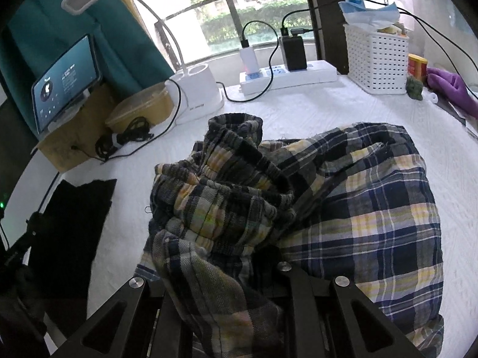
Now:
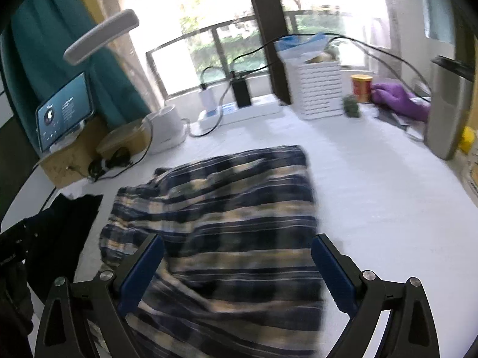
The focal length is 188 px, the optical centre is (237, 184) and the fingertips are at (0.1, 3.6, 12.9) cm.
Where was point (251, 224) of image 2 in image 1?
[390, 238]
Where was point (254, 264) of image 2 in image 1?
[397, 294]
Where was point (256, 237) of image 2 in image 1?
[397, 256]
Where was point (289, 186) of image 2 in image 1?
[419, 182]
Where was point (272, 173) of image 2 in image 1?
[396, 164]
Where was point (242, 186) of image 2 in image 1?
[362, 180]
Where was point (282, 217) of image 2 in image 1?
[421, 226]
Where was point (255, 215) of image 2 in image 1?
[396, 225]
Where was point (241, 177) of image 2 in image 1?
[360, 168]
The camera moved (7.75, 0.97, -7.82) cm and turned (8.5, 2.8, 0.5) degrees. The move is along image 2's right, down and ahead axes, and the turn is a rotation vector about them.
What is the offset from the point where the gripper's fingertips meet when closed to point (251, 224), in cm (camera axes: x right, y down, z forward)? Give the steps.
In image 1: (390, 238)
Lens distortion: too large to triangulate
Depth by eye ~ 15.8 cm
Right of the camera = (x - centre x) * depth / focal length = (251 - 237) * 15.8 / 188 = 1.2 cm
Down from the camera = (y - centre y) * depth / focal length = (224 - 184) * 15.8 / 188 = 3.4 cm
From the fingertips = (right, down, depth) - fingertips = (1.2, 3.4, 15.8) - (0.1, 3.6, 12.9) = (1.1, -0.2, 2.9) cm
Between the fingers? no
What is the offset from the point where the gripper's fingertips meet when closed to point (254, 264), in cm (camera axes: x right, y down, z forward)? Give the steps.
In image 1: (397, 294)
Lens distortion: too large to triangulate
Depth by eye ~ 13.7 cm
Right of the camera ~ 1.4 cm
Down from the camera ~ 6.3 cm
From the fingertips = (right, down, depth) - fingertips = (1.4, 6.3, 13.7) - (0.1, 3.6, 12.9) = (1.3, 2.7, 0.8) cm
Between the fingers? no
